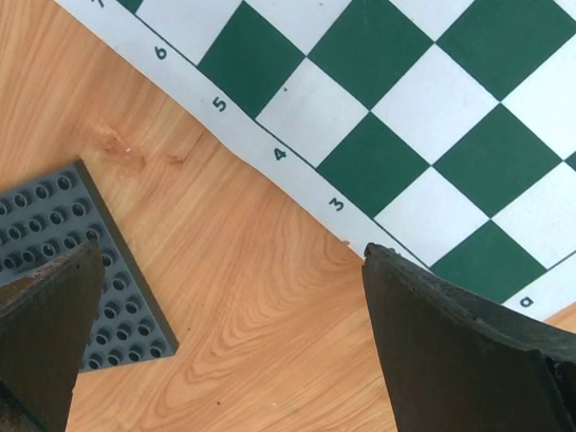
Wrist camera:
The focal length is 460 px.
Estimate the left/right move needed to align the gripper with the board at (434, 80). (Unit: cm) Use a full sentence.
The lateral shift required before the jaws line up with the board at (434, 80) is 8.4 cm right.
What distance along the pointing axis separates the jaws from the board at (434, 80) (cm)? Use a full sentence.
Projected onto the approach axis, the distance from the fingertips to the board at (434, 80) comes to 7.9 cm.
